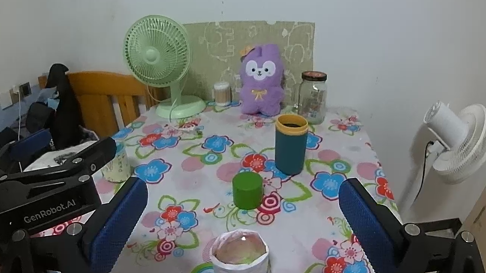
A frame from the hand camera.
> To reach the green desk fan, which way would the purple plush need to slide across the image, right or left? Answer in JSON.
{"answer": "left"}
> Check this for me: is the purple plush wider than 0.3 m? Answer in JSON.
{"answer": false}
